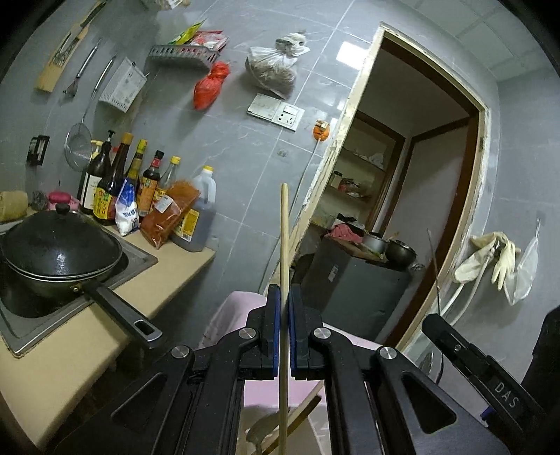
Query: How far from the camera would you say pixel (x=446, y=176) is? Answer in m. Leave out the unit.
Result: 1.100
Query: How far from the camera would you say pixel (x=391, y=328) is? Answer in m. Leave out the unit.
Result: 1.130
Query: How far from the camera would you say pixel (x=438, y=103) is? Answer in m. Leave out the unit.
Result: 1.090
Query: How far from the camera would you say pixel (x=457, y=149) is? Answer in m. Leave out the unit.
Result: 1.010
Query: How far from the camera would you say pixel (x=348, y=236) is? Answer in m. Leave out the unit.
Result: 1.748
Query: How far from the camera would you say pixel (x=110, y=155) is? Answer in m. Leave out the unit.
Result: 0.465
